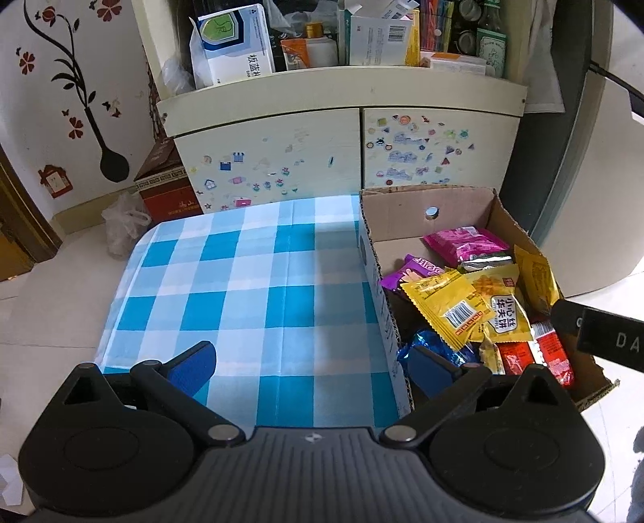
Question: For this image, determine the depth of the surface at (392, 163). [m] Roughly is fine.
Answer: 0.41 m

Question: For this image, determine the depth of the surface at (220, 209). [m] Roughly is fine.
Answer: 0.47 m

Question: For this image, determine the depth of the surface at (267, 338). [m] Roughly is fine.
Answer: 0.31 m

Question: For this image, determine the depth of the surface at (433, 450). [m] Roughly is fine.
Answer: 0.05 m

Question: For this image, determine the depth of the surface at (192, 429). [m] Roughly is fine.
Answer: 0.06 m

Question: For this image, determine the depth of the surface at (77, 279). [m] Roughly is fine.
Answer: 0.83 m

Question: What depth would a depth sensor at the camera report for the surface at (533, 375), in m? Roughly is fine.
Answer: 0.07 m

